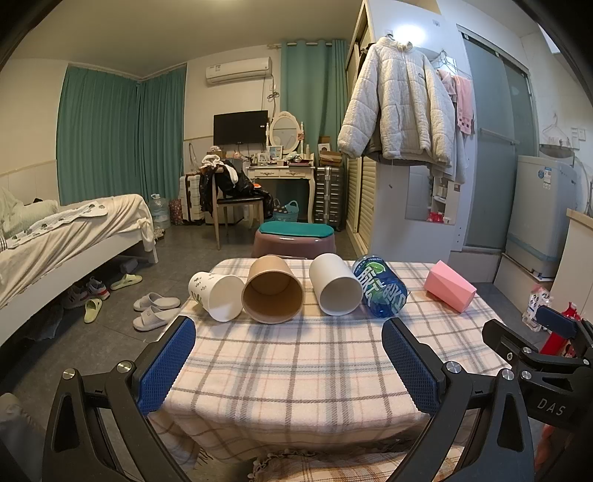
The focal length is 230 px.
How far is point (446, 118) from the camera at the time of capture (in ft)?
2.628

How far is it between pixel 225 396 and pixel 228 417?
2.6 centimetres

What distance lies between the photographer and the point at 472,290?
0.300 meters

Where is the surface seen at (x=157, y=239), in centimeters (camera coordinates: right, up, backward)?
(-145.8, 16.2, -224.8)

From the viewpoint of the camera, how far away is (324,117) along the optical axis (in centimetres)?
241.1

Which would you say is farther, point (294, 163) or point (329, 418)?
point (294, 163)

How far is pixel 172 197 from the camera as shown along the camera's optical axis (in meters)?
3.078

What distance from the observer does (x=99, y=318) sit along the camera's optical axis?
0.958 meters

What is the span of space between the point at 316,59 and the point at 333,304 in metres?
3.085

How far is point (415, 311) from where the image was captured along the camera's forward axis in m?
0.341

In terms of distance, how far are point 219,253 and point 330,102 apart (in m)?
2.200

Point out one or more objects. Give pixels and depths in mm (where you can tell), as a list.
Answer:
- blue printed cup [379, 287]: 313 mm
- brown paper cup [272, 289]: 383 mm
- plain white cup [335, 283]: 330 mm
- white printed cup [217, 294]: 312 mm
- bed [70, 237]
- plaid-covered table [281, 363]: 255 mm

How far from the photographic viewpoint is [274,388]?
22.0 cm

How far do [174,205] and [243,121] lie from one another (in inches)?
56.25

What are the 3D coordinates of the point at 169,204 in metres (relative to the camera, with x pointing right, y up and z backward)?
(-1.591, 0.658, -2.725)

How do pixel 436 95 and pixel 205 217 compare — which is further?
pixel 205 217

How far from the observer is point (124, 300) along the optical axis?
115.8 centimetres

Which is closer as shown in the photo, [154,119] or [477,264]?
[477,264]
